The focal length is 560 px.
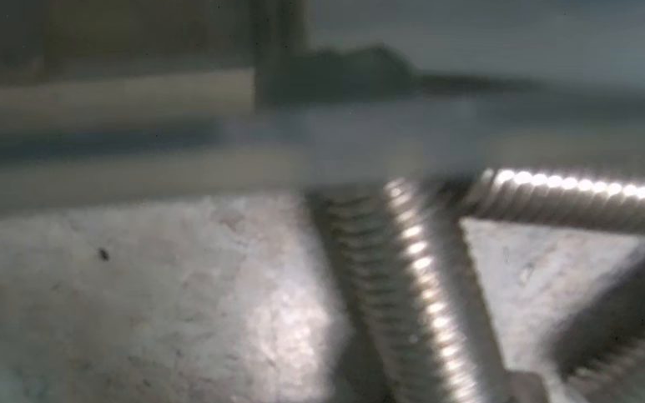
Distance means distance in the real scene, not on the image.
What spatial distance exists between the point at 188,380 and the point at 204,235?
0.022 metres

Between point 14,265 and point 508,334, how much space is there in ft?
0.264

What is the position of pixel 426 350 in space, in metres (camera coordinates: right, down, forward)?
(0.013, 0.019, 0.079)

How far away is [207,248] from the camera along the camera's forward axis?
0.081 meters

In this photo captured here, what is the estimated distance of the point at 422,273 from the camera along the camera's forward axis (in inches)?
3.04

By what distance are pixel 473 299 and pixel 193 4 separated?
0.051m

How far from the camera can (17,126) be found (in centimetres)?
6.7

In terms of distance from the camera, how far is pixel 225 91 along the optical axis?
0.250 feet

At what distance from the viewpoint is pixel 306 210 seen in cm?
8.5

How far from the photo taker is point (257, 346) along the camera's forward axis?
8.7cm

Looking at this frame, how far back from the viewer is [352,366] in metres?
0.093

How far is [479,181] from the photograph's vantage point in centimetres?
7.9

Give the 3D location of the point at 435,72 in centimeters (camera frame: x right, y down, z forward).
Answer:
(1.4, -1.6, 8.6)

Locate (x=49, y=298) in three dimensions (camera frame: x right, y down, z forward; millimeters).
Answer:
(-39, 13, 73)

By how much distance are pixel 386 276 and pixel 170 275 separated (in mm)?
30

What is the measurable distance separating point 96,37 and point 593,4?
0.068m

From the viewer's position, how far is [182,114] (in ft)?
0.247

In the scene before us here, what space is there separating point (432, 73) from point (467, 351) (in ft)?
0.117
